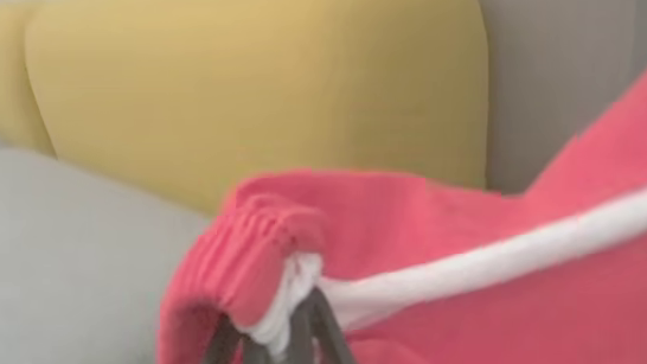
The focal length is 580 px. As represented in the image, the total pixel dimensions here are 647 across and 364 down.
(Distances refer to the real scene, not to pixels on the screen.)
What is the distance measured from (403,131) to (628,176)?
1.947 feet

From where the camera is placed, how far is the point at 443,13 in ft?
2.487

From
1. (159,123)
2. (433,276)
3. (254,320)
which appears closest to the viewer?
(254,320)

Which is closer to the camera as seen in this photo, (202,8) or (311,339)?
(311,339)

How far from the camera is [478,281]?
0.406 feet

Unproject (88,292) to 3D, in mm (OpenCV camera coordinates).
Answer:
(-286, 133, 673)

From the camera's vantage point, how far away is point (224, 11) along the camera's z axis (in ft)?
2.660

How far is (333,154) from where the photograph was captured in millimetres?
716

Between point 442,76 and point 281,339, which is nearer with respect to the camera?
point 281,339

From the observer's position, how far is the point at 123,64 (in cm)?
103.3

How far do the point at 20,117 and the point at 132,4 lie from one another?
2.544 feet

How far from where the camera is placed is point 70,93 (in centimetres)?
127.1

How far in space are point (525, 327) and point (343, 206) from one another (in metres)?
0.053

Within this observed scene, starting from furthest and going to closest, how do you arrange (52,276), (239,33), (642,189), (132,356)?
(239,33) → (52,276) → (132,356) → (642,189)

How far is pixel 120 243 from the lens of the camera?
79.6cm

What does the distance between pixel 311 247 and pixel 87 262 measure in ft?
2.392

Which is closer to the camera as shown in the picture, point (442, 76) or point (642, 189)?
point (642, 189)

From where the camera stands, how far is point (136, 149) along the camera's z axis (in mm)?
1111

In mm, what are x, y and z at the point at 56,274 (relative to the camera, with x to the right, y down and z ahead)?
(-348, 119, 718)

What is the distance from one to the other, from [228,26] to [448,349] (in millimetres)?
735

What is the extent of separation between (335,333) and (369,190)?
4.1 cm

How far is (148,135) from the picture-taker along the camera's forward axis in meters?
1.049

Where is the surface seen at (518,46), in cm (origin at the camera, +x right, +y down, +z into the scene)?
(26.8, -18.5, 85.3)
